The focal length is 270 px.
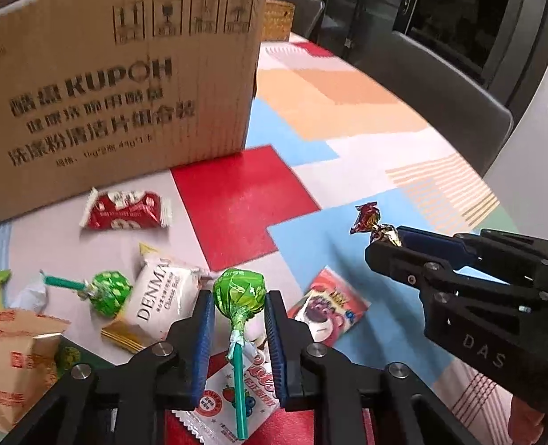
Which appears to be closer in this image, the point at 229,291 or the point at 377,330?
the point at 229,291

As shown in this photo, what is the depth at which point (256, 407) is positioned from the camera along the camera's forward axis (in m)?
0.11

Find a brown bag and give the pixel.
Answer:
(14,354)

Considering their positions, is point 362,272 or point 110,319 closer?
point 110,319

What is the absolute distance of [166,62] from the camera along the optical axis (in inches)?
5.08

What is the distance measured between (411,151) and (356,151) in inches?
3.69

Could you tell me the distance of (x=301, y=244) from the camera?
0.601 feet

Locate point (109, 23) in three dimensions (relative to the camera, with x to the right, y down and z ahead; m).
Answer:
(-0.079, -0.103, 0.092)

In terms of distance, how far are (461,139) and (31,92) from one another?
61.9cm

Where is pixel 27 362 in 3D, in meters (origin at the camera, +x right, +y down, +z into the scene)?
(-0.100, 0.059, 0.067)

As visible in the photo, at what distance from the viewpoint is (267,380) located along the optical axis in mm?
117

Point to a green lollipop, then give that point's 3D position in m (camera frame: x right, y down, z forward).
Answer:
(239, 293), at (-0.014, 0.030, 0.112)

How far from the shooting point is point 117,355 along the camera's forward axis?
0.11 metres

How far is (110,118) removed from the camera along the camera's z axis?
13.6 centimetres

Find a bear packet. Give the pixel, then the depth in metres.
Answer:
(327, 314), 0.144 metres

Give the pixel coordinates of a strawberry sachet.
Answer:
(229, 407)

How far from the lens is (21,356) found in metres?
0.07

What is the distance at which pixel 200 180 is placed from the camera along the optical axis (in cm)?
19.9

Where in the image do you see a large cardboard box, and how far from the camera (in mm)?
(100, 105), 126 mm

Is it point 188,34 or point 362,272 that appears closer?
point 188,34

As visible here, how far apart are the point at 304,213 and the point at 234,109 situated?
3.58 inches

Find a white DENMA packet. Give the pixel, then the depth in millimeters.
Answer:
(158, 305), 114 millimeters

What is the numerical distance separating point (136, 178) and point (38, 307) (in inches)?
4.66
